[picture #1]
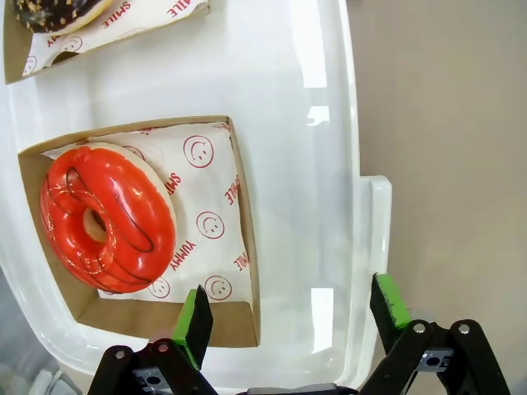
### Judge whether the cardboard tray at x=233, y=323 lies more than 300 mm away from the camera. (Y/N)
N

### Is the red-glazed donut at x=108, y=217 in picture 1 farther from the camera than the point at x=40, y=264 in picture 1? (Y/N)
N

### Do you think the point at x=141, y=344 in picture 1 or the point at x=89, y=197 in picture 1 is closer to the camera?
The point at x=89, y=197 in picture 1.

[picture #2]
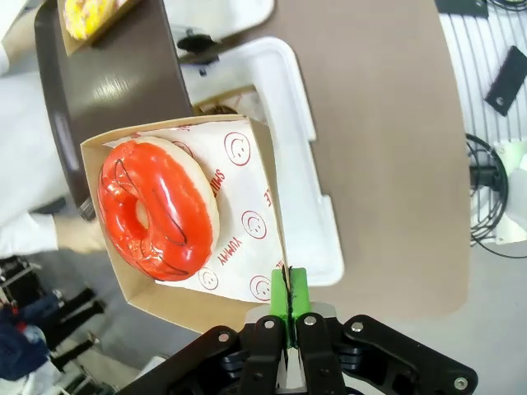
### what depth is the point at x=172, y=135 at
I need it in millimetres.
Looks like 169 mm.

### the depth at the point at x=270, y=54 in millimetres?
452 mm from the camera.

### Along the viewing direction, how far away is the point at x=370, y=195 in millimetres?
496 mm or so.

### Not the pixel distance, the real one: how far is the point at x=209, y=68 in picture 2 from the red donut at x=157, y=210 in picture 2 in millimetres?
Just about 414 mm.

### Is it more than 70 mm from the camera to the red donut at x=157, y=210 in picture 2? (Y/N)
Y

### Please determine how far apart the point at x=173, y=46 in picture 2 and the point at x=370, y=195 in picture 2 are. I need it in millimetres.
Around 387 mm, point to point.

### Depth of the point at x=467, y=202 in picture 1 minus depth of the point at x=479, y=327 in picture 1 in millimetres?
Looks like 78 mm.

